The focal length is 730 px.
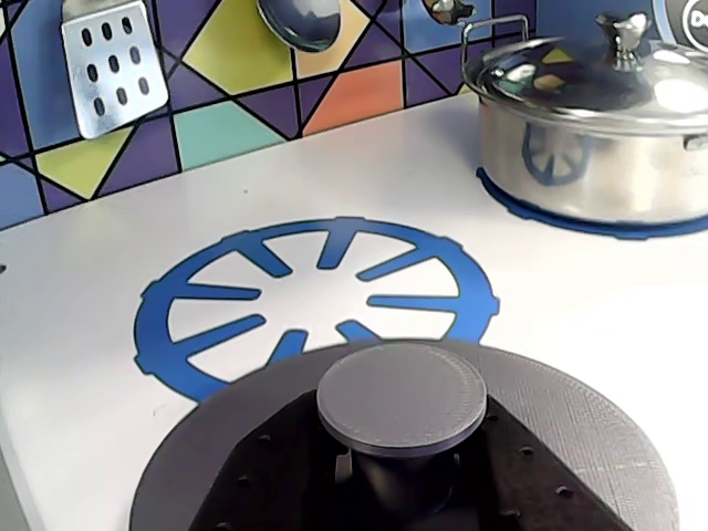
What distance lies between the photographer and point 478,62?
0.256 meters

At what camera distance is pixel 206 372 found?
0.549 ft

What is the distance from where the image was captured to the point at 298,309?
192mm

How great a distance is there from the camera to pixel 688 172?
8.32 inches

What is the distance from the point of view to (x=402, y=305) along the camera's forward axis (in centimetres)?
19.0

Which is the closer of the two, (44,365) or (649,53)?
(44,365)

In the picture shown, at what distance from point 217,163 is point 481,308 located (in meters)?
0.156

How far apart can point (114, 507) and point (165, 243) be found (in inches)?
4.68

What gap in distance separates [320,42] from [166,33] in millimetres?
58

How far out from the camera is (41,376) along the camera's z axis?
0.170 meters

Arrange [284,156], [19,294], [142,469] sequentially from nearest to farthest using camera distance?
1. [142,469]
2. [19,294]
3. [284,156]

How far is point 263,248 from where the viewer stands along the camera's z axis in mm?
226

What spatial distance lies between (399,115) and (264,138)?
0.220ft

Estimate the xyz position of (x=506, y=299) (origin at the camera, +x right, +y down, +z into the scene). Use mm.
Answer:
(33, 10, 190)

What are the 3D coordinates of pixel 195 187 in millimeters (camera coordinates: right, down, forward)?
(-71, -29, 277)

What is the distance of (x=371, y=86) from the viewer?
0.325m

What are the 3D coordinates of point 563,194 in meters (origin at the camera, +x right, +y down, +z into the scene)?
(0.057, -0.021, 0.225)

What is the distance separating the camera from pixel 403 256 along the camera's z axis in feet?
0.710

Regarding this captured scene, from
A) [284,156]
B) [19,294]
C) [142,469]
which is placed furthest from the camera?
[284,156]

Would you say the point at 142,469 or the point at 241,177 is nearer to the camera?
the point at 142,469

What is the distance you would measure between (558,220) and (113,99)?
0.518 feet

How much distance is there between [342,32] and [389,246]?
0.407 ft

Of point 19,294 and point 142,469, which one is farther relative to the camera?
point 19,294
